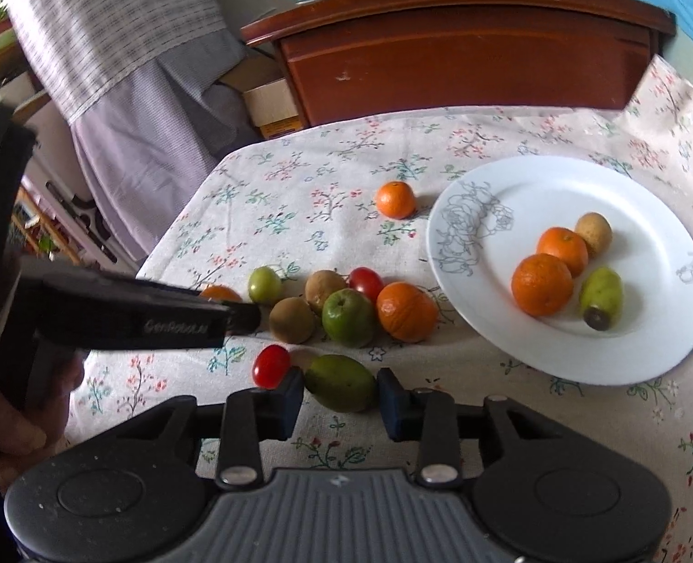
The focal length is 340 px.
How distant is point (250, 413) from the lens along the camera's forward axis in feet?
0.261

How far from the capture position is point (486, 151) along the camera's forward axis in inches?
11.30

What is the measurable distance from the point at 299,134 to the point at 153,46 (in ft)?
1.062

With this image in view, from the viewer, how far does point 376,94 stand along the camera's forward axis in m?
0.350

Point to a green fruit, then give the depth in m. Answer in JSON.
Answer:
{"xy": [341, 389], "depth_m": 0.134}

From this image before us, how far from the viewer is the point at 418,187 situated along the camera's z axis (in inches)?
10.84

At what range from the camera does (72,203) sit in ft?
1.914

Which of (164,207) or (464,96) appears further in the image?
(164,207)

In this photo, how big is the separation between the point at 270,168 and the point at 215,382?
0.885 feet

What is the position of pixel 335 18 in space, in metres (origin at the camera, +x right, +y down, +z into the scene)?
(-0.009, -0.270, 0.273)

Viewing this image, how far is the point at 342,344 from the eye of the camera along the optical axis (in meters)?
0.179

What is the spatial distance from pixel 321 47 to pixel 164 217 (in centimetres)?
43.9

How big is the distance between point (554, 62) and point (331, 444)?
1.316 feet

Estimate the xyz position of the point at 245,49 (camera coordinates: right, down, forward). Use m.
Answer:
(-0.212, -0.505, 0.588)

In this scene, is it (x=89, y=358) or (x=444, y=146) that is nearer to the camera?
(x=89, y=358)

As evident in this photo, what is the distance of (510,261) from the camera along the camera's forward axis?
19.4cm

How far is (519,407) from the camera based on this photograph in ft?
0.255

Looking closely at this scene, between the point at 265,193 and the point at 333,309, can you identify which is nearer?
the point at 333,309
